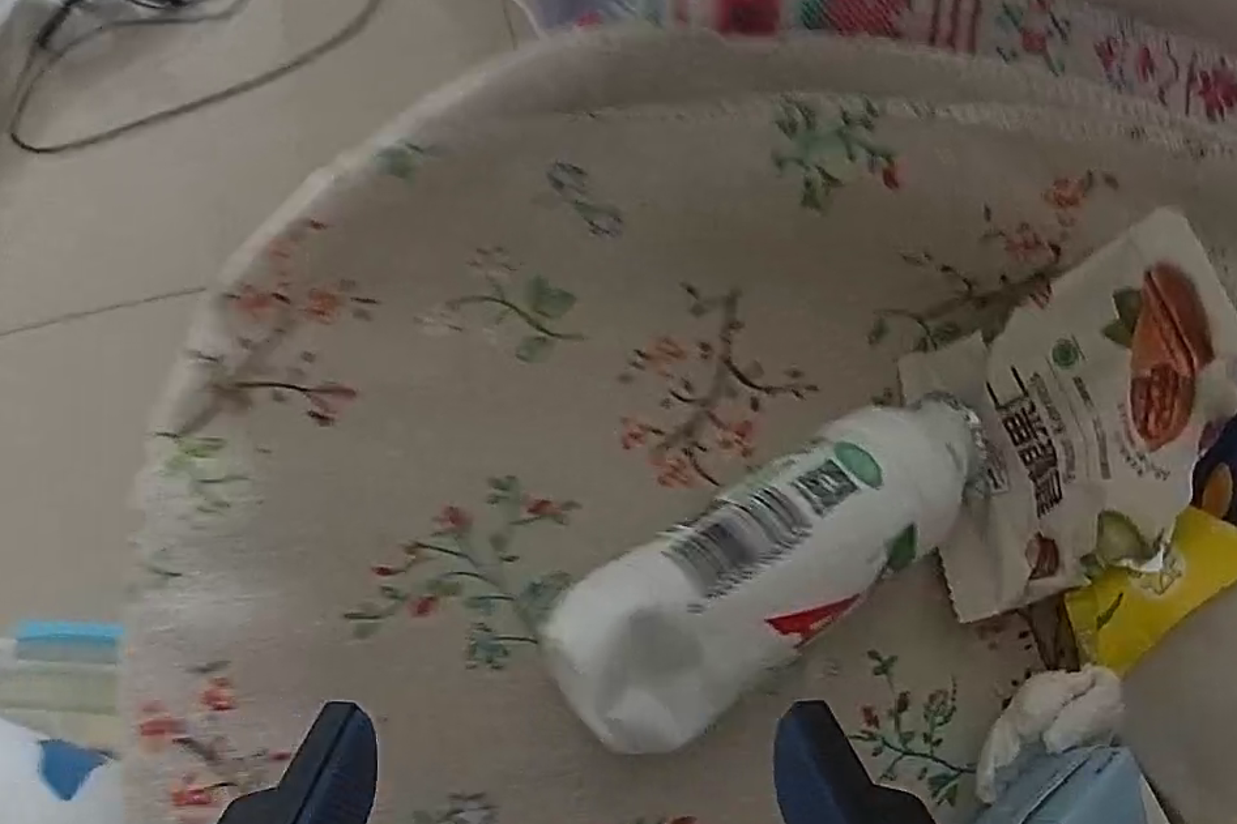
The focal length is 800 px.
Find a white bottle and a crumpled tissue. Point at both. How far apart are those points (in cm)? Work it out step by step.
White bottle: pixel (762, 573), depth: about 15.7 cm
Crumpled tissue: pixel (1049, 724), depth: about 16.5 cm
Difference in the image plane: about 8.6 cm
Depth difference = 16.5 - 15.7 = 0.8 cm
Distance = sqrt(difference in the image plane^2 + depth difference^2) = sqrt(8.6^2 + 0.8^2) = 8.6 cm
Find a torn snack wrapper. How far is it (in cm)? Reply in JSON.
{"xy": [1101, 417], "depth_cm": 16.8}
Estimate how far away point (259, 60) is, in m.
0.710
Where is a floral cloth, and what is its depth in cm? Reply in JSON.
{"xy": [605, 286], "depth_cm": 20.6}
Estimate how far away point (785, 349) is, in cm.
21.2
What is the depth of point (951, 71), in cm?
14.9
